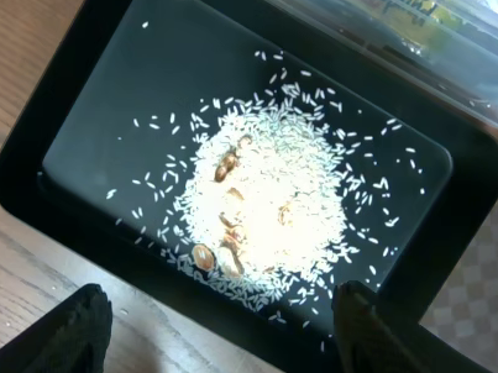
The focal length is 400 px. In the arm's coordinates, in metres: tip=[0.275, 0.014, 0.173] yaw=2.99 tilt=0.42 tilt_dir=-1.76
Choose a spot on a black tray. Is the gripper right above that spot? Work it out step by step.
Black tray: at (53, 182)
Where the gripper would land: (211, 202)
Error right in the picture ≈ -0.109 m
Error up in the picture ≈ 0.013 m
Picture right, in the arm's axes = (cos(yaw), sin(yaw)) = (cos(2.99), sin(2.99)) = (-0.989, 0.151)
Picture up, in the arm's axes = (-sin(yaw), cos(yaw)) = (-0.151, -0.989)
Move = error right * picture right + error up * picture up = -0.109 * (-0.989, 0.151) + 0.013 * (-0.151, -0.989) = (0.106, -0.029) m
New position = tip + move = (0.275, 0.014) + (0.106, -0.029) = (0.381, -0.015) m
Length of the move = sqrt(0.106^2 + (-0.029)^2) = 0.110 m
Lined up (within 0.02 m)? 0.110 >= 0.02, so no
